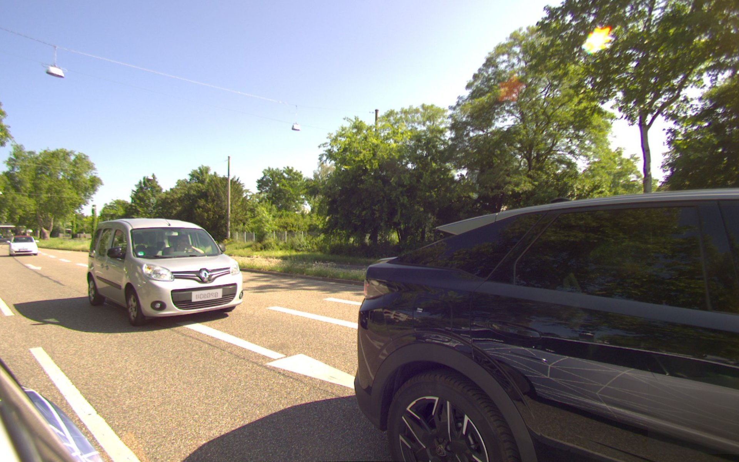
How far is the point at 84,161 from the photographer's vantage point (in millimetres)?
79778

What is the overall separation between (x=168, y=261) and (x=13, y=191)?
283 ft

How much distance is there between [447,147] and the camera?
19945 millimetres

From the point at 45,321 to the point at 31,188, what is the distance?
84.8m

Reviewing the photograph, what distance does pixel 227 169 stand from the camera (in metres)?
48.4

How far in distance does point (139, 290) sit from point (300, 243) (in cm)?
2815

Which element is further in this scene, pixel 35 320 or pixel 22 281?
pixel 22 281

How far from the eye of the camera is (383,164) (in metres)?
23.5

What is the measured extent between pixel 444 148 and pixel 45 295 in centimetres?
1893

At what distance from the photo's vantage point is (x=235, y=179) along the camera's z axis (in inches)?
2149

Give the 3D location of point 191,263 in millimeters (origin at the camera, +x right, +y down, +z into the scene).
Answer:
(-2935, 566, 6564)

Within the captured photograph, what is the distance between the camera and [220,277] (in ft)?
22.0

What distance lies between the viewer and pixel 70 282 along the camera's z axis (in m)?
12.5

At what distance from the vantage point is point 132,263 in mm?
6314

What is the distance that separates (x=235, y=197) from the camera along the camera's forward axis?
164 feet

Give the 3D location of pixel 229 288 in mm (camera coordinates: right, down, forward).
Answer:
(-2313, 985, 6628)

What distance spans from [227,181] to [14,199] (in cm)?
4890

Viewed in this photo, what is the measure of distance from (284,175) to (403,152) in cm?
4605

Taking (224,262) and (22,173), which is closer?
(224,262)

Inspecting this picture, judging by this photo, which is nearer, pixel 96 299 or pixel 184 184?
pixel 96 299

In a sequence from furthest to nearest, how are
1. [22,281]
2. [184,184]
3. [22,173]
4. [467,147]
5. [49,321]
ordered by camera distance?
[22,173] → [184,184] → [467,147] → [22,281] → [49,321]

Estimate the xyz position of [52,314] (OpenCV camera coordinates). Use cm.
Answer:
(-592, 156, 731)

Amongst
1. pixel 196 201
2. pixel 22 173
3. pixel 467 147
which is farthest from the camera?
pixel 22 173
